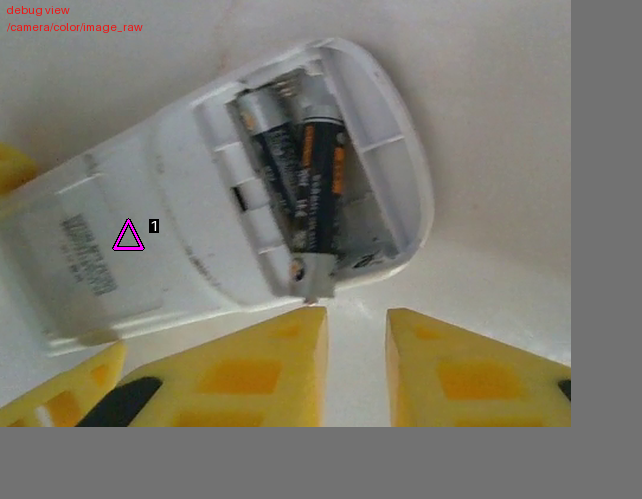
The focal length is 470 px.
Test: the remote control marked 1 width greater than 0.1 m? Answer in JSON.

{"estimate": false}

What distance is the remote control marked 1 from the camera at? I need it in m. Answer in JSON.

{"estimate_m": 0.124}

